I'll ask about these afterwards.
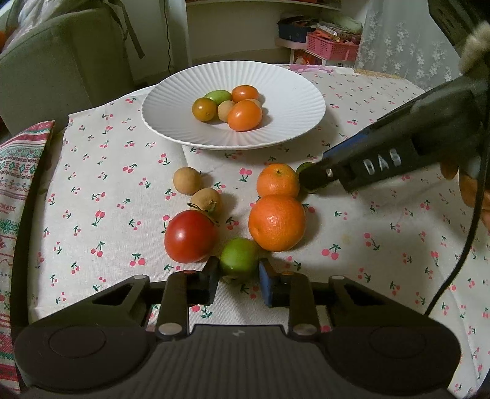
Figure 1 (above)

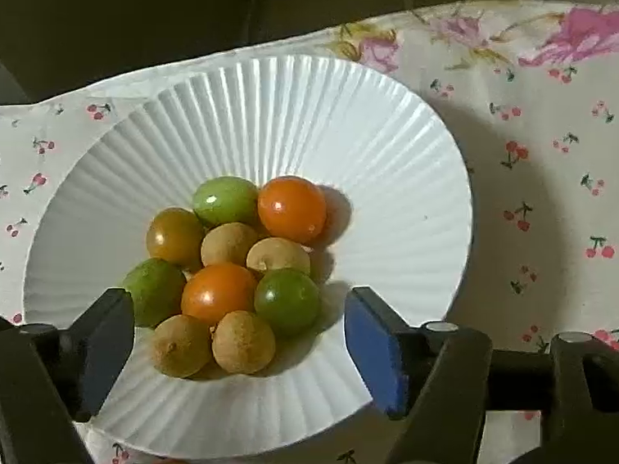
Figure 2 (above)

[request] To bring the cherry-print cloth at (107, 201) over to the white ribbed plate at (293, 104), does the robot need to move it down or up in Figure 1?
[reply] up
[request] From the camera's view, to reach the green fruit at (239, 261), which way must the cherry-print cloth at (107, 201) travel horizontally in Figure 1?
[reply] right
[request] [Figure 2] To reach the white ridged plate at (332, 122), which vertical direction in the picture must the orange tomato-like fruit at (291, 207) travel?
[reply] up
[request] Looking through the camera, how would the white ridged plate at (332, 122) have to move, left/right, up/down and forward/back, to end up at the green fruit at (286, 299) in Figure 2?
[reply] 0.028 meters left, then 0.075 meters down, then 0.067 meters back
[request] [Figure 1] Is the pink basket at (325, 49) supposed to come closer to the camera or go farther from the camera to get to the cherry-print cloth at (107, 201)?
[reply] closer
